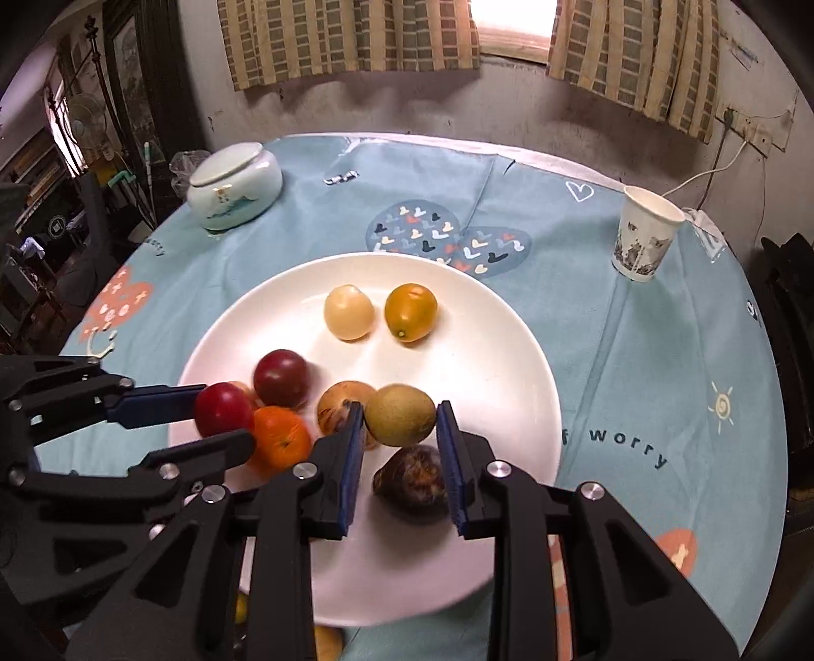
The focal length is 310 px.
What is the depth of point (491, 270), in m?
0.269
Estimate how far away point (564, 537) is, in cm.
6.3
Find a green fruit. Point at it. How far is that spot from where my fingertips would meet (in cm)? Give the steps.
Where the fingertips would meet: pixel (405, 418), depth ≈ 12.9 cm
Green fruit: pixel (401, 422), depth ≈ 11.5 cm
Forward = object depth - fingertip depth = 11.5 - 12.9 = -1.4 cm
Right of the fingertips ≈ -0.2 cm
Down from the fingertips ≈ -0.2 cm
Distance = sqrt(forward^2 + right^2 + down^2) = sqrt((-1.4)^2 + (-0.2)^2 + (-0.2)^2) = 1.4 cm
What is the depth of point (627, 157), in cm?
62.2
